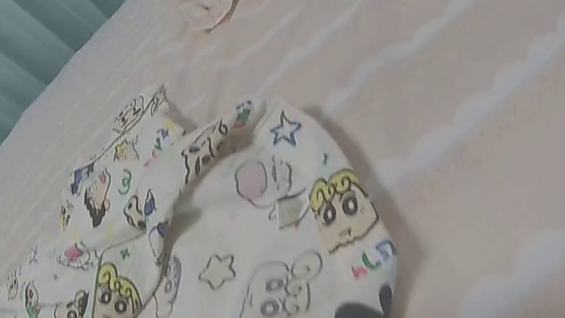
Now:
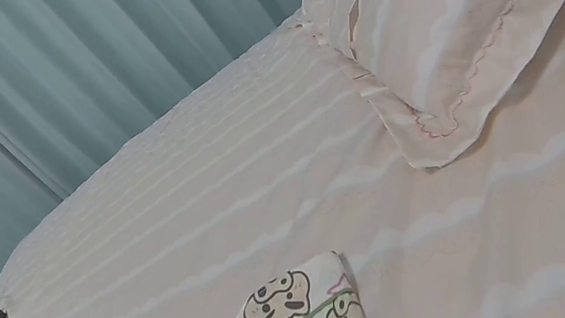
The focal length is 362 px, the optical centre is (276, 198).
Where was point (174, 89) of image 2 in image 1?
[55, 54]
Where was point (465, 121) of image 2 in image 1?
[224, 2]
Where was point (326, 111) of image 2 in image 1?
[162, 25]
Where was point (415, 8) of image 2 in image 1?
out of view
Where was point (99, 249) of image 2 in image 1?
[17, 175]
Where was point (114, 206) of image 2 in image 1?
[23, 148]
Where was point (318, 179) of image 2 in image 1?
[153, 59]
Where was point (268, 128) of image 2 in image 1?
[128, 48]
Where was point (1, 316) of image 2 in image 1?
out of view
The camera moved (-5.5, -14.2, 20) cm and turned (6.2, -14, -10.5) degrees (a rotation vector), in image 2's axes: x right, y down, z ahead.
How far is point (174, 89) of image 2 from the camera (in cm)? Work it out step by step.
In image 1: (55, 54)
Lens distortion: too large to triangulate
Estimated depth ≈ 138.0 cm
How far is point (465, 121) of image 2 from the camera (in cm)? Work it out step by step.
In image 1: (224, 2)
Lens distortion: too large to triangulate
Estimated depth ≈ 24.1 cm
